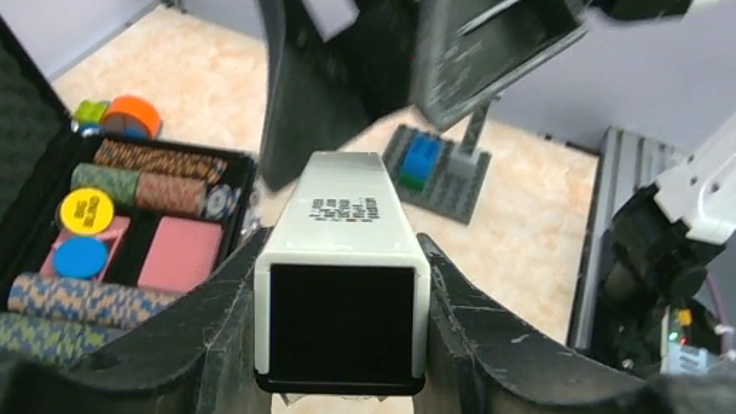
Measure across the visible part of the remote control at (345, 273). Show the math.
Actual size ~ 2.9 cm
Edges: (255, 271), (429, 275)
Size in pixels = sqrt((429 - 255)**2 + (275 - 271)**2) = 174 px
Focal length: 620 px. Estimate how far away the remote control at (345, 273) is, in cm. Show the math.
Distance from the camera = focal length * actual size / size in pixels = 620 * 2.9 / 174 = 10.3 cm
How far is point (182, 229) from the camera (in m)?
0.639
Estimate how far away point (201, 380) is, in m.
0.070
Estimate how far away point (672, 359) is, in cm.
61.5
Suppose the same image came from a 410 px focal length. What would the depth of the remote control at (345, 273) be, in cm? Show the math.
Distance from the camera = focal length * actual size / size in pixels = 410 * 2.9 / 174 = 6.8 cm
